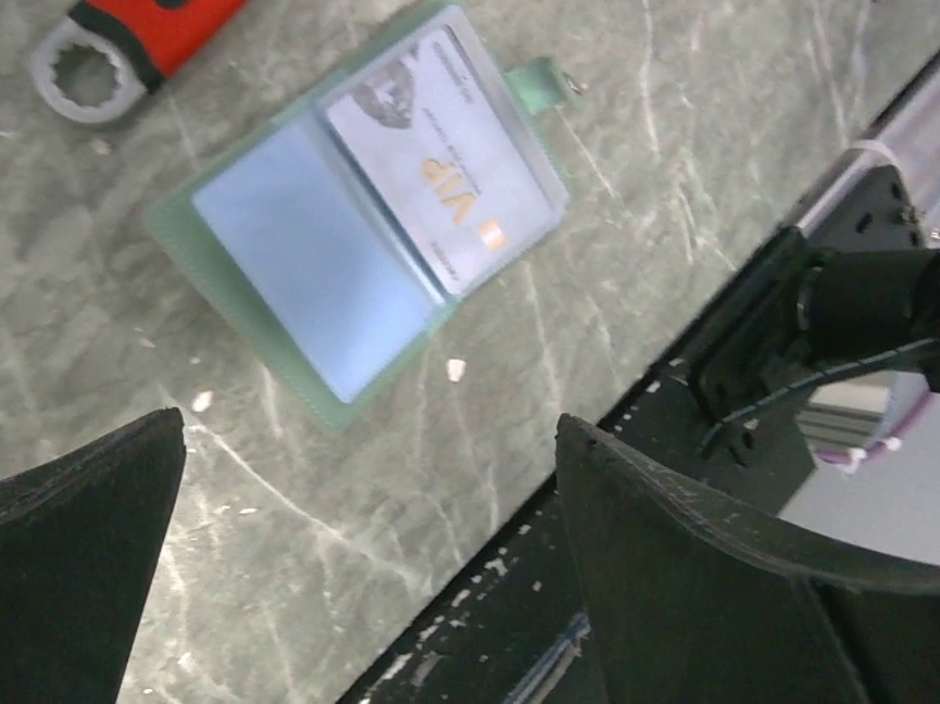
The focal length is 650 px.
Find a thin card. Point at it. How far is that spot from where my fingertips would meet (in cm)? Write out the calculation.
Where the fingertips would meet: at (367, 425), depth ≈ 14.9 cm
Thin card: at (415, 121), depth ≈ 24.0 cm
Forward = object depth - fingertip depth = 24.0 - 14.9 = 9.1 cm
Right of the fingertips ≈ 1.4 cm
Down from the fingertips ≈ -10.3 cm
Total distance = √(forward² + right² + down²) = √(9.1² + 1.4² + (-10.3)²) = 13.8 cm
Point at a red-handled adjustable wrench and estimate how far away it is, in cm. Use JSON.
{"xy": [146, 26], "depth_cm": 20.9}
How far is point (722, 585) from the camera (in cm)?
7.4
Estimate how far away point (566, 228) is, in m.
0.299
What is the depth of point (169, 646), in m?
0.240
